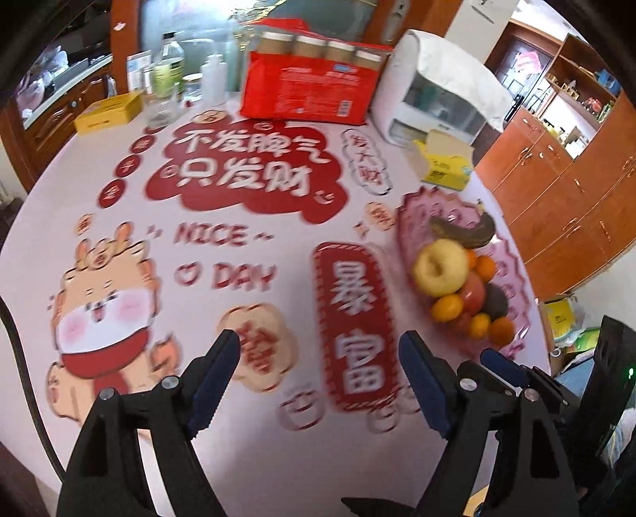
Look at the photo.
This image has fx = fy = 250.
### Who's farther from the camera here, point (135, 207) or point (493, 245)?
point (493, 245)

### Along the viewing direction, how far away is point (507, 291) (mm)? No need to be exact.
314

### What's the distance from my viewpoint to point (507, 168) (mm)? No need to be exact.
1438

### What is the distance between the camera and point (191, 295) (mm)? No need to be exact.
243

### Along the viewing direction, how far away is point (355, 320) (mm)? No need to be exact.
277

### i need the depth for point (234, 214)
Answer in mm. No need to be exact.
306

